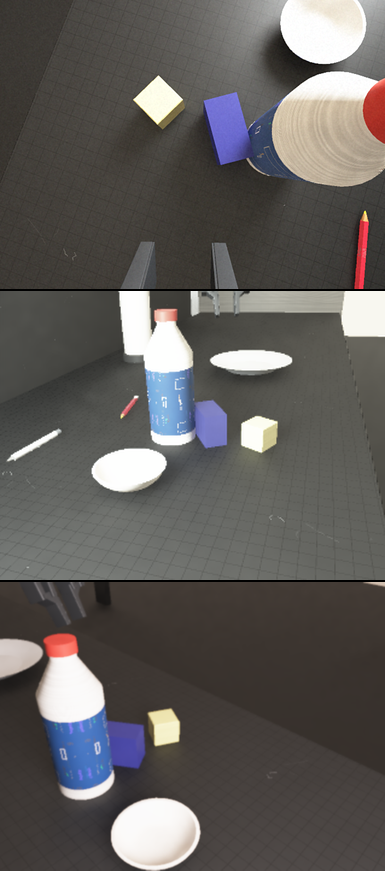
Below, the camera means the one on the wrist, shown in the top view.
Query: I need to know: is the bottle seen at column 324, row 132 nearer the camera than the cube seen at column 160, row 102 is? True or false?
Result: True.
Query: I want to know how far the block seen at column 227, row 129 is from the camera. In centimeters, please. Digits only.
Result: 22.7
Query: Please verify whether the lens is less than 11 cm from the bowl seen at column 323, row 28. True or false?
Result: False.
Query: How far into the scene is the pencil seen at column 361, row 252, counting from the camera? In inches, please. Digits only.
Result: 9.9
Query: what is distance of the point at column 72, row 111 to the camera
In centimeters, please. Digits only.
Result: 28.3
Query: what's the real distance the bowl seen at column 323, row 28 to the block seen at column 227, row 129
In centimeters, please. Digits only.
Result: 17.2
